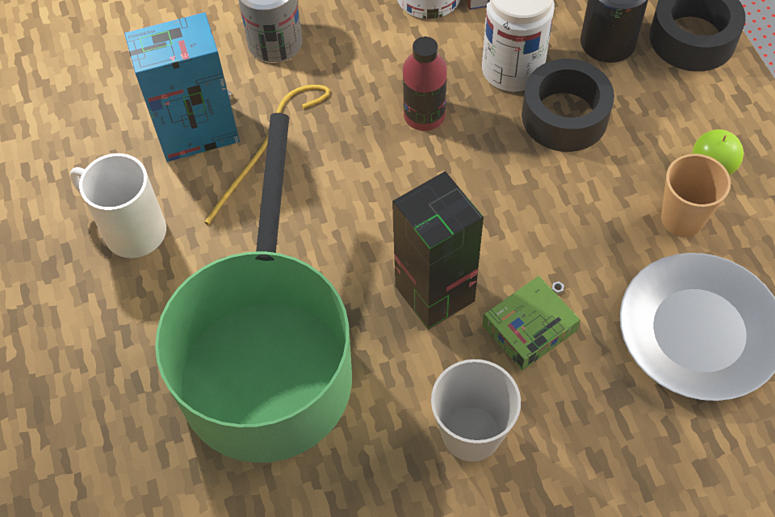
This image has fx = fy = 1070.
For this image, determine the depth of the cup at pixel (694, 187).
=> 4.2 feet
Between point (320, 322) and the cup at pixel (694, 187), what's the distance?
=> 1.6 feet
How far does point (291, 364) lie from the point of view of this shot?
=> 3.9 feet
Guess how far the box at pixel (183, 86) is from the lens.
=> 4.1 feet
